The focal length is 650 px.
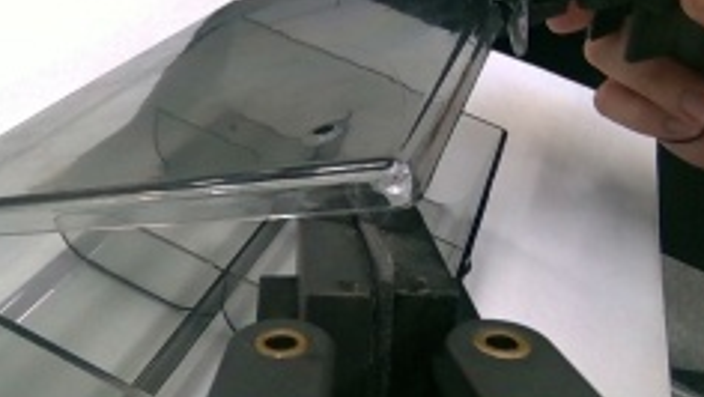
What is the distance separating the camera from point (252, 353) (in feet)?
0.222

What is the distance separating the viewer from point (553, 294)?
266 mm

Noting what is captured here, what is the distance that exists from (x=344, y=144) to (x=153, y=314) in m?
0.115

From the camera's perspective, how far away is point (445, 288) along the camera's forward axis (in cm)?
7.8

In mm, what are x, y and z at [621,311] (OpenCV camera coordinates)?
(107, 46, 270)

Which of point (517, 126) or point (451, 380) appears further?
point (517, 126)

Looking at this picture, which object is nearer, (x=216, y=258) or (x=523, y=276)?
(x=216, y=258)

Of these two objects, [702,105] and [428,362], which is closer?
[428,362]

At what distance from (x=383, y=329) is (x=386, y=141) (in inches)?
1.45

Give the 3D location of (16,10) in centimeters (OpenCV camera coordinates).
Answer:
(-17.3, -9.7, 32.1)

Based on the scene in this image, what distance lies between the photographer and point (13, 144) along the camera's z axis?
6.82 inches

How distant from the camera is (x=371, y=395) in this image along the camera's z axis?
3.08 inches

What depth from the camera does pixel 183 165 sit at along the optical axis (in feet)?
0.397

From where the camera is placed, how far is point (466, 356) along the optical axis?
7.1 centimetres

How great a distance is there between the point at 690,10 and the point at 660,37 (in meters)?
0.026

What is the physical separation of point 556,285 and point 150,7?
0.867ft

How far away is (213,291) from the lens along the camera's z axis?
209 mm
